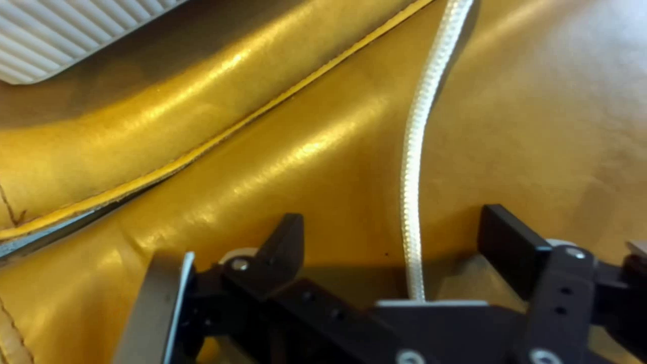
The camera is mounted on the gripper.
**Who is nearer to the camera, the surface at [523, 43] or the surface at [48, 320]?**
The surface at [48, 320].

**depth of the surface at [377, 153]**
6.6 inches.

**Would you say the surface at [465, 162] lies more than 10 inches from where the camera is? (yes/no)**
No.

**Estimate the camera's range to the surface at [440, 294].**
6.3 inches.

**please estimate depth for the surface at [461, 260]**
6.4 inches.

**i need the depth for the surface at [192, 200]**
6.5 inches.

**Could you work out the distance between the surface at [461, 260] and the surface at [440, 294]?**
0.7 inches.

